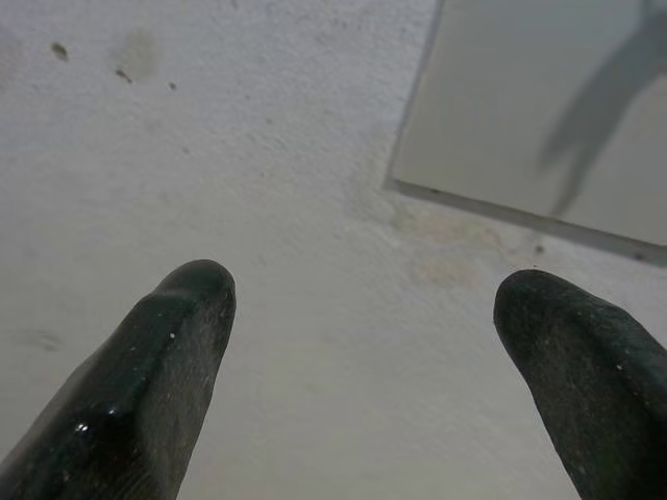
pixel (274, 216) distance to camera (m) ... 0.24
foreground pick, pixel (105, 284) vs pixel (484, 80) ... pixel (484, 80)
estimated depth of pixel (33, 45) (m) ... 0.22
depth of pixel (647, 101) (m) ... 0.19
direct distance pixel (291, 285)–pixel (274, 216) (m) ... 0.04
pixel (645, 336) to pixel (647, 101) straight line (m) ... 0.18
